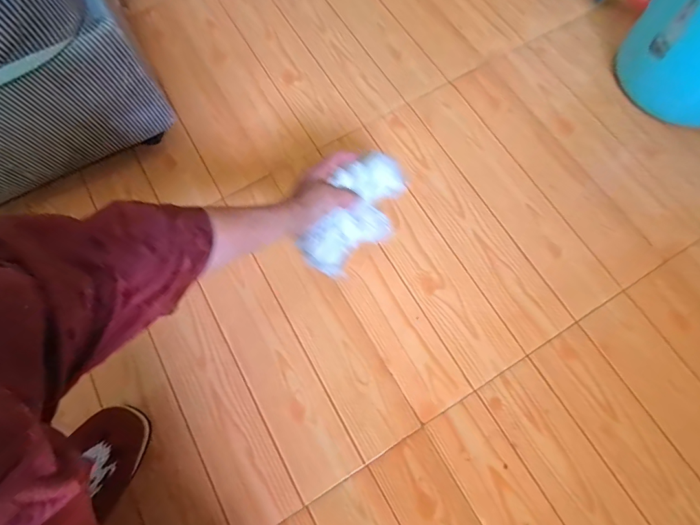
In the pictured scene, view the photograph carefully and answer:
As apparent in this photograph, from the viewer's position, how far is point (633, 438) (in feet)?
1.76

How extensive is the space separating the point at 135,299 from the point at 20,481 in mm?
223

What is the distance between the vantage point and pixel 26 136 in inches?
21.62

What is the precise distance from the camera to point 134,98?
0.58 meters

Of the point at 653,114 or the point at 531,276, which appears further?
the point at 653,114

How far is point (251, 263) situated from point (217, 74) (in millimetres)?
443

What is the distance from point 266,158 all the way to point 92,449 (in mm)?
530

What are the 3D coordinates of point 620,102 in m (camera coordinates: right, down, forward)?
(0.543, -0.322, 0.735)

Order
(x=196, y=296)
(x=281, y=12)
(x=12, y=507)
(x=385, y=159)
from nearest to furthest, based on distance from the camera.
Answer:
1. (x=12, y=507)
2. (x=385, y=159)
3. (x=196, y=296)
4. (x=281, y=12)

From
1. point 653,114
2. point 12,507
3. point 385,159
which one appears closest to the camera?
point 12,507

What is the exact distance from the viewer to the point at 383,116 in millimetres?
742

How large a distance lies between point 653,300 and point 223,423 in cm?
73.9

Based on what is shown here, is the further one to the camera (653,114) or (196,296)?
(653,114)

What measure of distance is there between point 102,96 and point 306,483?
2.138 feet

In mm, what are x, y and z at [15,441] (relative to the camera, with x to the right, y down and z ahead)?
(-133, 71, 146)

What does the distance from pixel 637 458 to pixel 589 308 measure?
8.82 inches

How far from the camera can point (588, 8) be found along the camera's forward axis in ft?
2.67

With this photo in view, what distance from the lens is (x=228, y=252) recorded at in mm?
421

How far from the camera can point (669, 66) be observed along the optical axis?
64.9 cm

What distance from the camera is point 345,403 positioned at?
1.848 feet

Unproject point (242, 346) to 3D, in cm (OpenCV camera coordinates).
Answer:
(-17.5, 13.6, 59.4)

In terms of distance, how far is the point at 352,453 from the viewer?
548mm

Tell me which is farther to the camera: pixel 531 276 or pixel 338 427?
pixel 531 276
